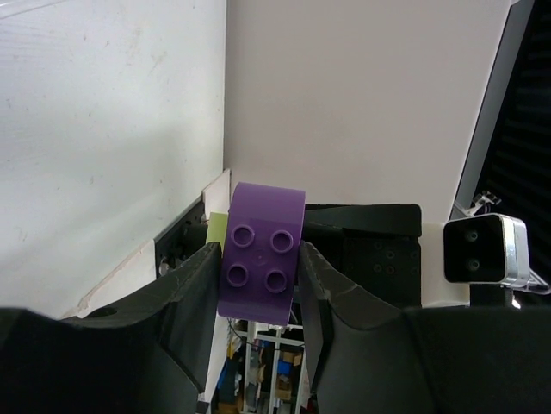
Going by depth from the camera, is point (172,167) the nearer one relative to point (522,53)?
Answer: yes
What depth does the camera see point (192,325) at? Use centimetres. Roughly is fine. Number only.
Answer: 9
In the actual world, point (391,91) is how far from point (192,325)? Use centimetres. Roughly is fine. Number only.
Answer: 71
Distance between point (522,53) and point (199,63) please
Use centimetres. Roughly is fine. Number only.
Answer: 261
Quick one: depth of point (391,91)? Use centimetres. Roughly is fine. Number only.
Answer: 69
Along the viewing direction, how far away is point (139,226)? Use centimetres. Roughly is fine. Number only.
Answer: 42
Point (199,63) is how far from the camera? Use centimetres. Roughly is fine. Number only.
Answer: 55
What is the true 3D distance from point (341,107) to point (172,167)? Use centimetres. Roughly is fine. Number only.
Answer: 40
